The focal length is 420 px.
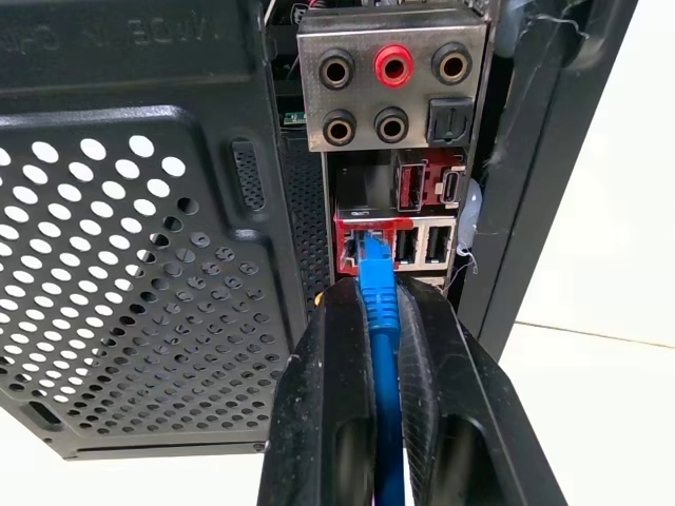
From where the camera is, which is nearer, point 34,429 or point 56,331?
point 56,331

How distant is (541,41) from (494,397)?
73 mm

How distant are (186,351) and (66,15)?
0.103m

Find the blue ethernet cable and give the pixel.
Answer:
(377, 306)

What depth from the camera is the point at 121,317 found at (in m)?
0.133

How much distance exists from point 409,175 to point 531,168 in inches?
1.20

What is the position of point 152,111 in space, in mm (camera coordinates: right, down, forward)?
(-38, -30, 88)

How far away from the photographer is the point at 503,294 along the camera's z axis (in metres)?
0.135

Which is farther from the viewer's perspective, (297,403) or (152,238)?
(152,238)

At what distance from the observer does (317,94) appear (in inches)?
3.56

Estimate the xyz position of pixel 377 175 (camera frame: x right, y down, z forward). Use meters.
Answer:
(0.013, -0.022, 0.117)

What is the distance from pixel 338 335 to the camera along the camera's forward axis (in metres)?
0.071

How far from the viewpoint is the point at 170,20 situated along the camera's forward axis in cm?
7.6

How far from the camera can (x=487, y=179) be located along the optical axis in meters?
0.107

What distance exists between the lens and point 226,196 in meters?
0.104

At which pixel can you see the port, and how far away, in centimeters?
(352,249), 11.7 centimeters

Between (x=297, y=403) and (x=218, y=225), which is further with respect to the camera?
(x=218, y=225)

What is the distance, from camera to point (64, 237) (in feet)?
0.360

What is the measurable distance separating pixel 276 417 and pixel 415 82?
0.074 metres
